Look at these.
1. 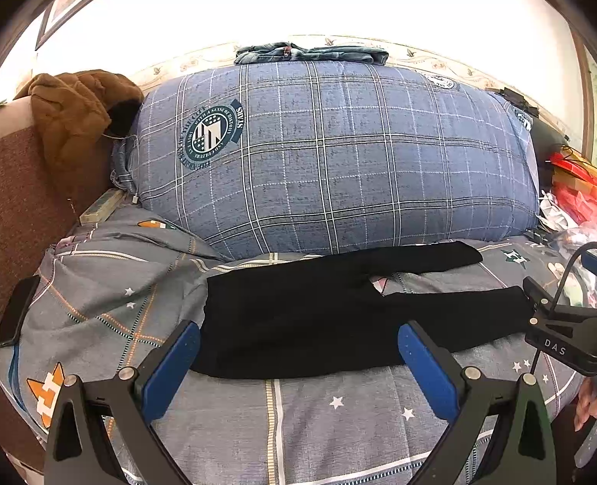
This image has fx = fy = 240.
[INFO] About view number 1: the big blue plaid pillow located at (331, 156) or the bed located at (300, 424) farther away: The big blue plaid pillow
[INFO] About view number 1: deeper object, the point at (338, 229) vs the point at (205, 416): The point at (338, 229)
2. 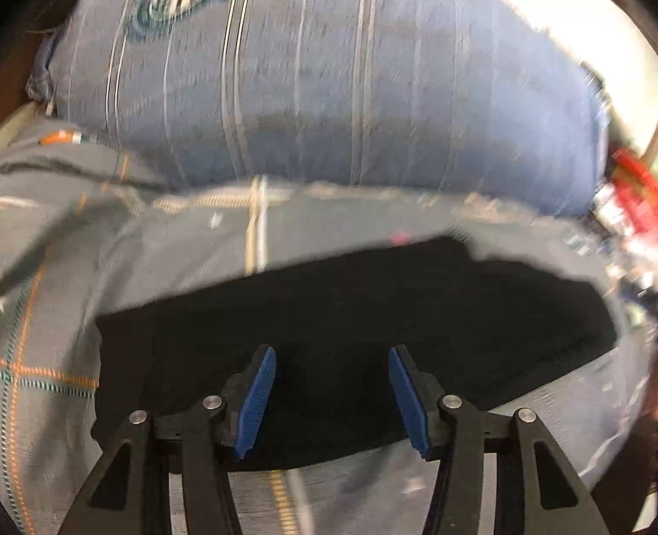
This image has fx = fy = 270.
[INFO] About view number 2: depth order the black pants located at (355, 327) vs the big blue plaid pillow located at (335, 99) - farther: The big blue plaid pillow
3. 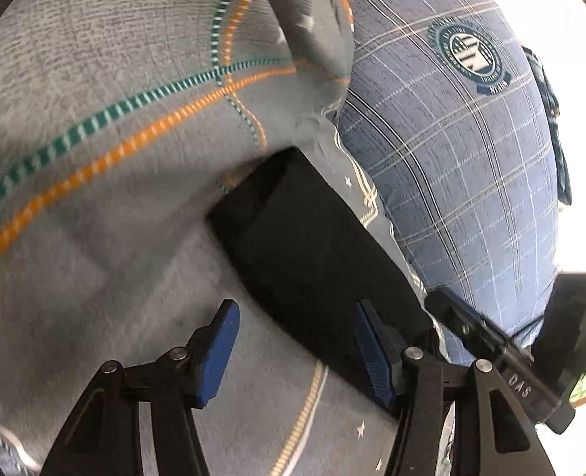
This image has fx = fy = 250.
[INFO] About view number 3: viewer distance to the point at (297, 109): 17 cm
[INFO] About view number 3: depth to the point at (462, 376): 6 cm
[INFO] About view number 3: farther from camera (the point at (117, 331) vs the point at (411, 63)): The point at (411, 63)
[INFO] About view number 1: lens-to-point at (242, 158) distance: 46 cm
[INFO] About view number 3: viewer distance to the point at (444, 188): 37 cm
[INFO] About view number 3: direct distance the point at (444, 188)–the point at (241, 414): 43 cm
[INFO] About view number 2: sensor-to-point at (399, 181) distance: 37 cm
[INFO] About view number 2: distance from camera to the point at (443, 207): 35 cm
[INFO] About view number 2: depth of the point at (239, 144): 28 cm
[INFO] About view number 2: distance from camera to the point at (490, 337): 18 cm
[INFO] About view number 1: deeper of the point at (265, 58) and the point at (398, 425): The point at (265, 58)
